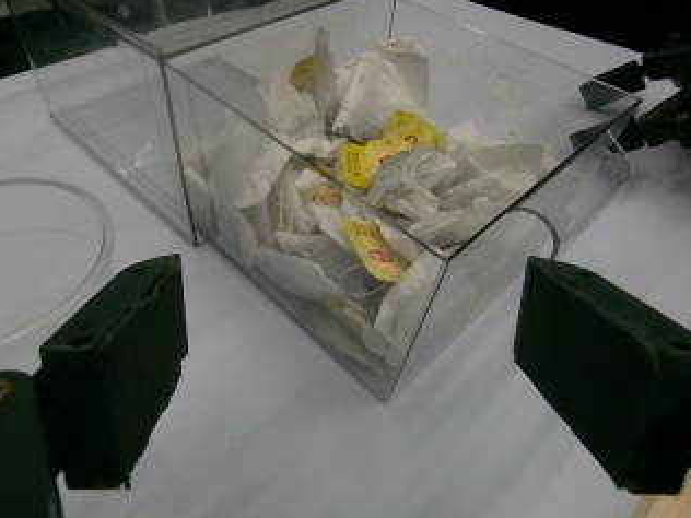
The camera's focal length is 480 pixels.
The depth at the spot at (569, 86) is 22.9 centimeters.
The z-distance from the camera to the spot at (138, 278) is 8.5 centimeters.
The depth at the spot at (471, 132) is 26.3 centimeters.
